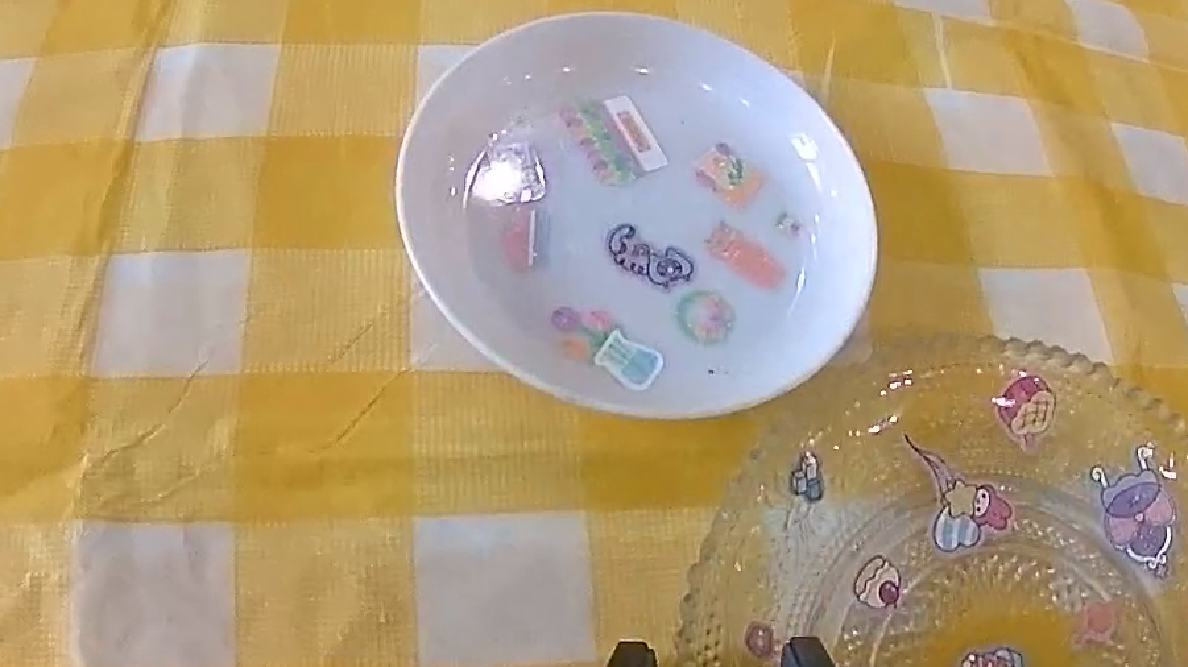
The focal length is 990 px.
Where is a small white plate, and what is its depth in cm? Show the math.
Pixel: (674, 253)
Opposite edges: (403, 138), (868, 293)
Size in pixels = √((868 − 403)² + (293 − 138)²) = 490 px
Real size ≈ 9.9 cm
Depth = focal length × real size ÷ size in pixels = 990 × 9.9 ÷ 490 = 20.0 cm
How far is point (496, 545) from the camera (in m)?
0.17
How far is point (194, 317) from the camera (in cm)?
16.9
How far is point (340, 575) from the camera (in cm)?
16.1
